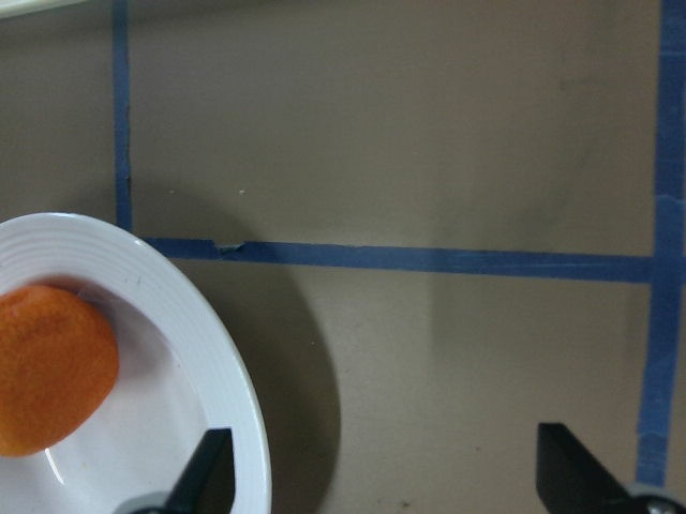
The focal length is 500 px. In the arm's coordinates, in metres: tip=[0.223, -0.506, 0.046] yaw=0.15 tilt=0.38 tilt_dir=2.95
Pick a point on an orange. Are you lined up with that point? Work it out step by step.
Orange: pixel (58, 343)
Where the gripper would land: (420, 392)
Gap right in the picture ≈ -0.149 m
Gap up in the picture ≈ 0.024 m
Picture right, in the arm's axes = (cos(yaw), sin(yaw)) = (cos(0.15), sin(0.15)) = (0.989, 0.149)
Picture up, in the arm's axes = (-sin(yaw), cos(yaw)) = (-0.149, 0.989)
Move = gap right * picture right + gap up * picture up = -0.149 * (0.989, 0.149) + 0.024 * (-0.149, 0.989) = (-0.151, 0.002) m
New position = tip + move = (0.223, -0.506) + (-0.151, 0.002) = (0.072, -0.504) m
Distance to move = sqrt((-0.151)^2 + 0.002^2) = 0.151 m
Lined up (within 0.02 m)? 0.151 >= 0.02, so no
